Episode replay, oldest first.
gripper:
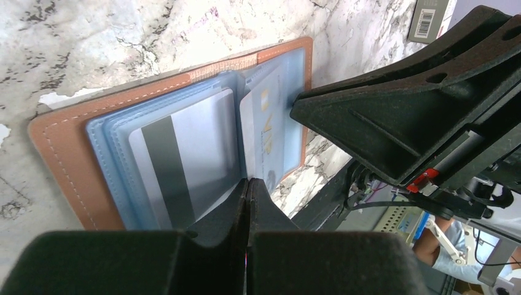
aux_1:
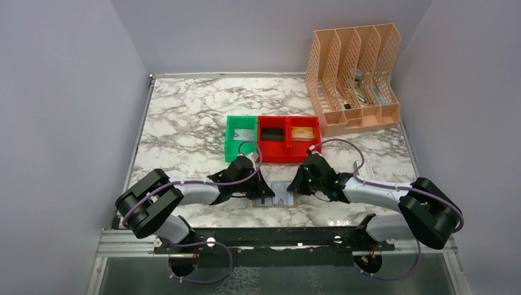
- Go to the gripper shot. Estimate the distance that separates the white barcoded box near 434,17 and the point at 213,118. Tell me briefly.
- That's roughly 0.334 metres.
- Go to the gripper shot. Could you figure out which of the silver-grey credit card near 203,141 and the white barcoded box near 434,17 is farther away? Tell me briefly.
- The white barcoded box is the more distant one.
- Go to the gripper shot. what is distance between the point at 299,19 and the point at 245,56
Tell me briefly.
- 0.051 metres or so.
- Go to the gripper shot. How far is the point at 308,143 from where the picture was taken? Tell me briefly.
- Roughly 0.237 metres from the viewpoint.
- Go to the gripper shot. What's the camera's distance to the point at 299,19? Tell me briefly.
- The point at 299,19 sits about 0.163 metres away.
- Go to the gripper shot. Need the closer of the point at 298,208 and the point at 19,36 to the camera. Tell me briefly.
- The point at 19,36, it seems.
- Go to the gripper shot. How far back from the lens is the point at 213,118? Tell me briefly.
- Depth: 0.127 metres.
